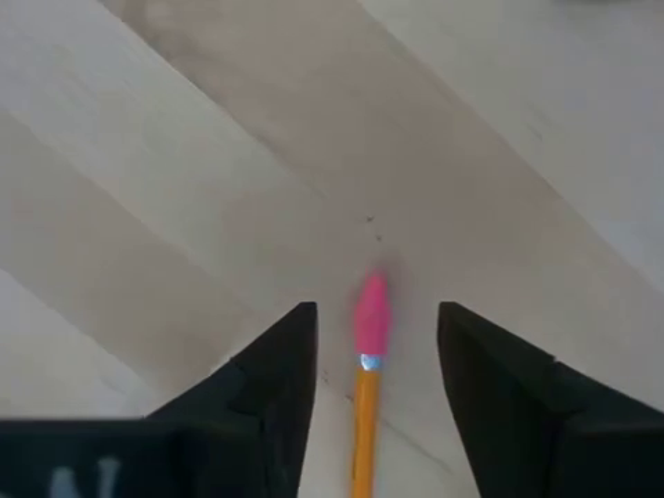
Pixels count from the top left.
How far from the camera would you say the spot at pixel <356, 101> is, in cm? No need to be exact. I'd say 13 cm.
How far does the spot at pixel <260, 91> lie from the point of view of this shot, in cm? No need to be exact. Approximately 14 cm.
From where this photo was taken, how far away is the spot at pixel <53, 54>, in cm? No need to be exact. It's 14 cm away.
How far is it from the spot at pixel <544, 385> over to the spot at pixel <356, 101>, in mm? Around 97 mm, point to point.
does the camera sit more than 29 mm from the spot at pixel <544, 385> Yep
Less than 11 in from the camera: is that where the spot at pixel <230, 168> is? Yep
